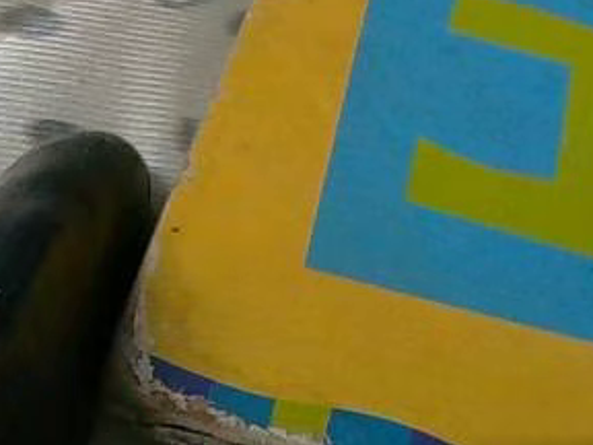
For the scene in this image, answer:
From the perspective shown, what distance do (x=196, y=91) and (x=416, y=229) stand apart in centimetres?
3.2

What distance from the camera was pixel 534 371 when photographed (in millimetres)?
95

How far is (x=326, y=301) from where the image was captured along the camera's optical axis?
3.68 inches

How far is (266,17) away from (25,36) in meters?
0.03

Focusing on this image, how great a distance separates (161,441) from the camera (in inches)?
3.59

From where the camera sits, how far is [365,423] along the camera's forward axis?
3.58 inches

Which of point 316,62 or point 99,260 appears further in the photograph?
point 316,62

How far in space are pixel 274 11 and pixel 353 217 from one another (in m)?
0.03

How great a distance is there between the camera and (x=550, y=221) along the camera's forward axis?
102 millimetres

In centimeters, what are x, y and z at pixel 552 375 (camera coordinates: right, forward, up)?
(2.9, 9.5, -1.7)

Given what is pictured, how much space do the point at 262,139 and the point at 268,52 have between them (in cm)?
1.3

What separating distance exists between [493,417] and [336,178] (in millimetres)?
32

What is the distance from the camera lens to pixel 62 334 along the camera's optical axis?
3.06 inches

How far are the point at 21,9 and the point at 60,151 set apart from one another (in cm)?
2.8

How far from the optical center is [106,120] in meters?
0.10

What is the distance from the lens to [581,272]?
10.0cm

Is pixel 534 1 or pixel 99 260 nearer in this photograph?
pixel 99 260

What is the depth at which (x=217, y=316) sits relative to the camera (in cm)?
9.0

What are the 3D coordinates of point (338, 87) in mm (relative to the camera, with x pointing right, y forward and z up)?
(5, 105, 17)

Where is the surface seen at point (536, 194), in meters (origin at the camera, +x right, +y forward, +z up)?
(0.030, 0.103, 0.004)
